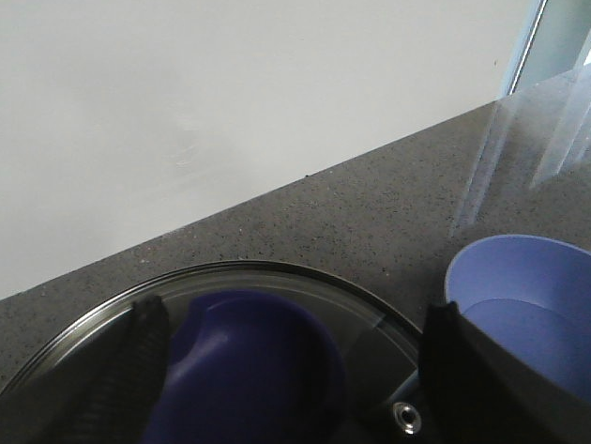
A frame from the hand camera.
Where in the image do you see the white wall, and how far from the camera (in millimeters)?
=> column 231, row 109, 398 mm
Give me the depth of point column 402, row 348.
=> 190 mm
